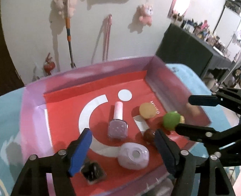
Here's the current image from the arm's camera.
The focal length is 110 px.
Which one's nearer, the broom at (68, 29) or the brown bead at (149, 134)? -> The brown bead.
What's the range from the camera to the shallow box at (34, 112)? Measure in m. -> Roughly 0.167 meters.
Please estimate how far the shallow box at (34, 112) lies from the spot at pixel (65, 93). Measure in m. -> Roughly 0.079 meters.
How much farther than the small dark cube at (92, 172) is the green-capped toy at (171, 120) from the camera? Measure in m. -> Roughly 0.067 meters.
